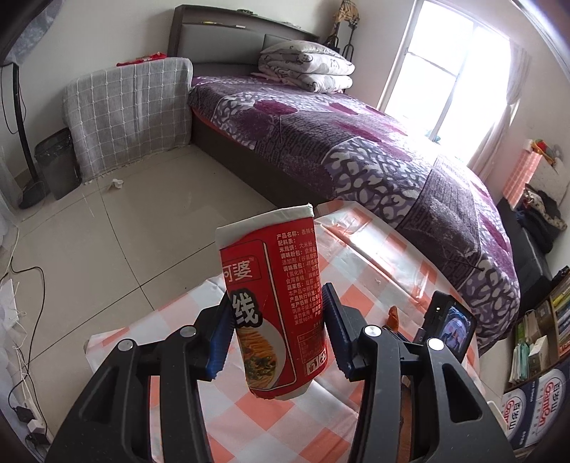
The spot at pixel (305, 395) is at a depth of 236 millimeters.
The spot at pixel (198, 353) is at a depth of 70 millimeters.
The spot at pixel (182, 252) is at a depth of 654 millimeters.
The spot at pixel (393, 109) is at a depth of 2030 millimeters.
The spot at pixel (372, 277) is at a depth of 389 millimeters.
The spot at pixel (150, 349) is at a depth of 70 millimeters.
